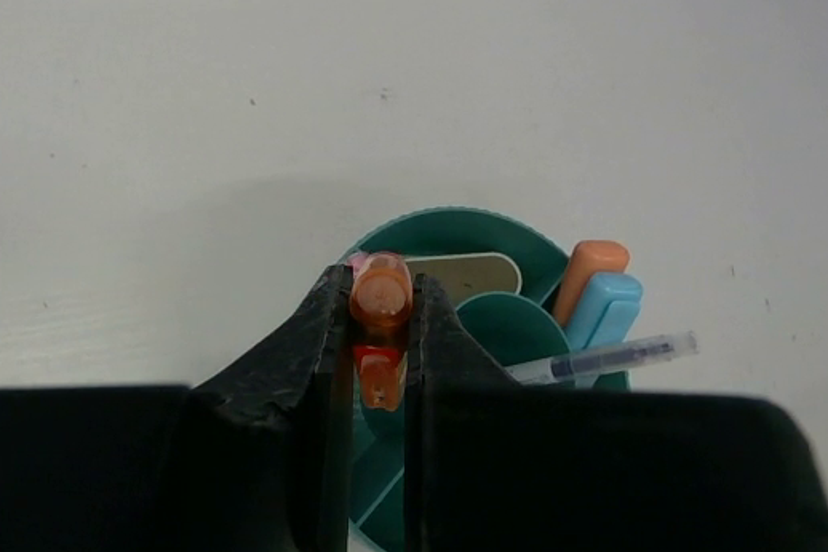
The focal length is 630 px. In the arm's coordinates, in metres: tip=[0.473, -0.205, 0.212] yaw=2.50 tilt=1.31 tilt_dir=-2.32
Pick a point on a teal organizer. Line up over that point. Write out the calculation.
Teal organizer: pixel (515, 327)
Spot straight below the gripper: (264, 394)
Offset right in the picture ≈ 0.082 m
Offset up in the picture ≈ 0.017 m
Picture right, in the arm's axes = (cos(yaw), sin(yaw)) = (cos(2.50), sin(2.50)) = (-0.801, 0.598)
Picture up, in the arm's axes = (-sin(yaw), cos(yaw)) = (-0.598, -0.801)
Move = offset right × picture right + offset up × picture up = 0.082 × (-0.801, 0.598) + 0.017 × (-0.598, -0.801) = (-0.076, 0.035) m
Goal = tip + move = (0.473, -0.205) + (-0.076, 0.035) = (0.397, -0.170) m
Distance to move = √((-0.076)² + 0.035²) = 0.084 m
Lined up before moving (within 0.02 m)? 0.084 ≥ 0.02, so no
